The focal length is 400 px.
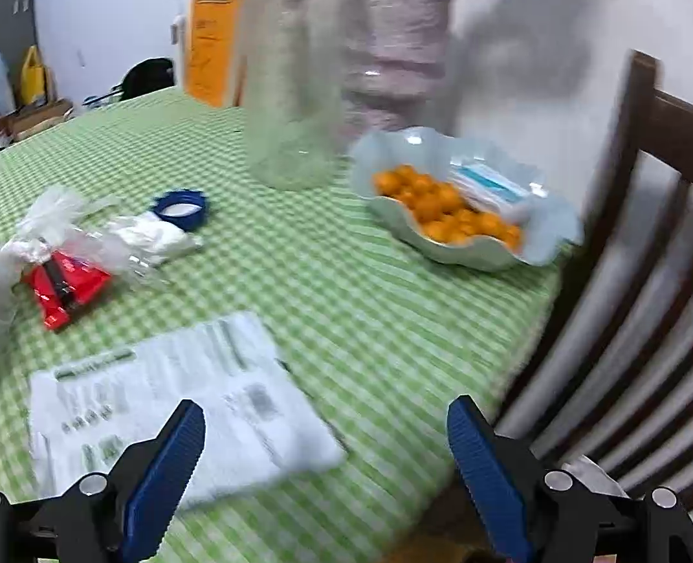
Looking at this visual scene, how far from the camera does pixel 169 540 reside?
0.503 feet

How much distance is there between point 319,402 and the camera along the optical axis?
22.8 centimetres

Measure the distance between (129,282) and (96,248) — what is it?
0.142 feet

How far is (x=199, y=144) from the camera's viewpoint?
48.1 cm

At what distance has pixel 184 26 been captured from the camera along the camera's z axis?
0.60 meters

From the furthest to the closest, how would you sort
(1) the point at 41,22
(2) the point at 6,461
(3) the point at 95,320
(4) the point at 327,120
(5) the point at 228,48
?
(1) the point at 41,22, (5) the point at 228,48, (4) the point at 327,120, (3) the point at 95,320, (2) the point at 6,461

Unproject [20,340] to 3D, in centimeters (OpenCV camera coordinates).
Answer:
(-24.5, 4.2, 22.4)

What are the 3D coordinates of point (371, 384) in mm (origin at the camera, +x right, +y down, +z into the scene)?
(15, 63, 241)

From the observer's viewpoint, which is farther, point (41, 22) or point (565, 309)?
point (41, 22)

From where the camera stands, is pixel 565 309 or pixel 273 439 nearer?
pixel 273 439

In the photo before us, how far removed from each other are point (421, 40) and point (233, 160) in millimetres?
256

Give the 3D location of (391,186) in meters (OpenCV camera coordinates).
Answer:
(0.043, -0.089, 0.365)

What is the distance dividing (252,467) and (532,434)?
441 mm

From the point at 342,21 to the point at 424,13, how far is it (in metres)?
0.09

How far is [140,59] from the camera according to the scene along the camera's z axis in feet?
3.26

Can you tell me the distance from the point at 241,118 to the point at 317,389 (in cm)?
47.3

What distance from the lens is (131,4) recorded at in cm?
89.4

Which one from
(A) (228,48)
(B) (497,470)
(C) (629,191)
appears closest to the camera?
(B) (497,470)

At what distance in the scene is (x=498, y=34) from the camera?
41.1cm

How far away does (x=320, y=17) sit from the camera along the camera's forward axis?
306mm

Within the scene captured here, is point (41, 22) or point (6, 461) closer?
point (6, 461)

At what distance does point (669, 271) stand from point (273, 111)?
16.77 inches

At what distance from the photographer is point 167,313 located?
26.4cm
